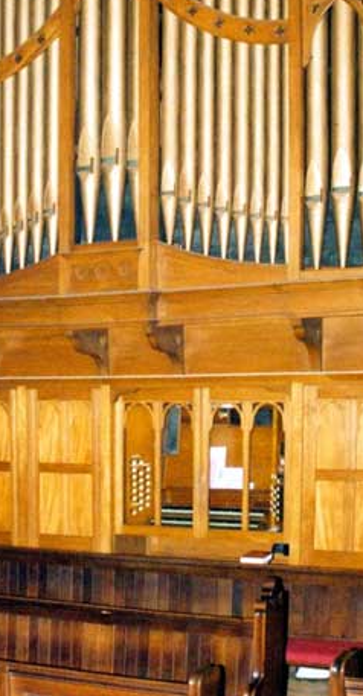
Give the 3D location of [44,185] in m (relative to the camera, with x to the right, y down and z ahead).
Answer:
(-0.84, -1.00, 6.74)

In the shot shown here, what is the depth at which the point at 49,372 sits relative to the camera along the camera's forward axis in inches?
303

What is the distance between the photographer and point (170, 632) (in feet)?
19.4

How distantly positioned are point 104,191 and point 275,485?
2.35 meters

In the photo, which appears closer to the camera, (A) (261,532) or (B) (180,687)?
(B) (180,687)

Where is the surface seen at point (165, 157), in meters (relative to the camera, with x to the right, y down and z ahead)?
(-0.09, -1.09, 6.30)

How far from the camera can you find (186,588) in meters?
7.49

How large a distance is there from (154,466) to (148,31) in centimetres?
288

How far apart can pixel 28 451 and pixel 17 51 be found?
281 centimetres

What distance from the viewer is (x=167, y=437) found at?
784 cm

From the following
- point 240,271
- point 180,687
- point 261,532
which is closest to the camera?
point 180,687

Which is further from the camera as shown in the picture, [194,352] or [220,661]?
[194,352]

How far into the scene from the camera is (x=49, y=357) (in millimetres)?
7645

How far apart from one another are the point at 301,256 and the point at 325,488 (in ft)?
5.71

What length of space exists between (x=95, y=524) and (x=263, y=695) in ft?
7.43

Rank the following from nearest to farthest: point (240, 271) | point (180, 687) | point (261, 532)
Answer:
point (180, 687) < point (240, 271) < point (261, 532)

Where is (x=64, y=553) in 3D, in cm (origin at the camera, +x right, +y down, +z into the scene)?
(-80, 141, 774)

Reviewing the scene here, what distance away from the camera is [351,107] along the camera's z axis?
596 cm

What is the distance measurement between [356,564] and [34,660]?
6.76 feet

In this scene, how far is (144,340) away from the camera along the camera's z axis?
7.12m

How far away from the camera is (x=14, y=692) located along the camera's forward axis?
5.42m

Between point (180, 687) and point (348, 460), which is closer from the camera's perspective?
point (180, 687)

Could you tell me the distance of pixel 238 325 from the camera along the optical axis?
676 centimetres
